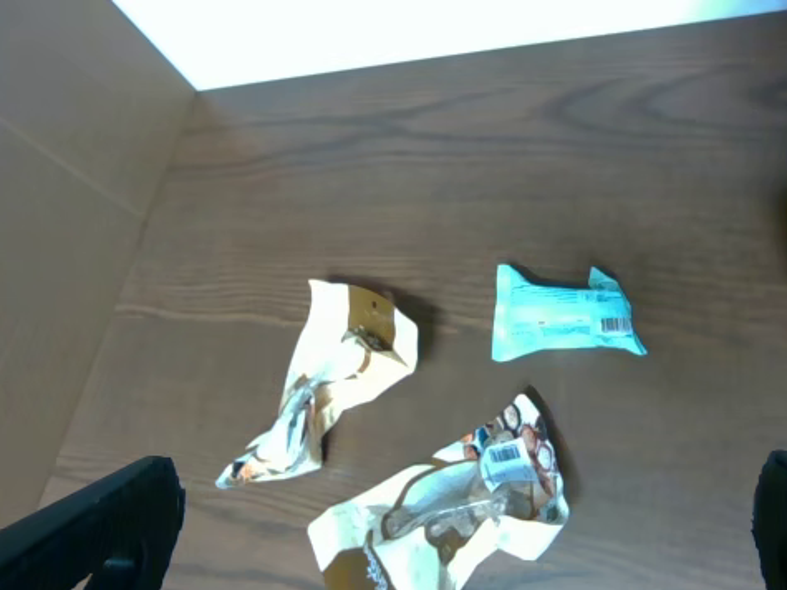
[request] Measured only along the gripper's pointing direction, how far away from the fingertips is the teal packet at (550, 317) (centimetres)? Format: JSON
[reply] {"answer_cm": 32.0}
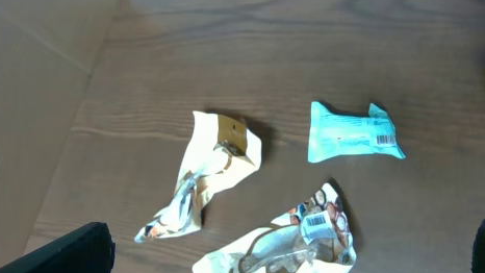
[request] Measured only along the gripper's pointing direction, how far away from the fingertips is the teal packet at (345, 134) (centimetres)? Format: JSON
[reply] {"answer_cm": 32.0}
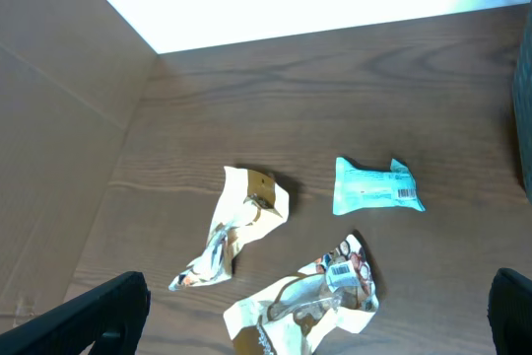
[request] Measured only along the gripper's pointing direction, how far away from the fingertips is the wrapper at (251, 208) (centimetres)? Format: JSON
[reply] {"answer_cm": 33.6}
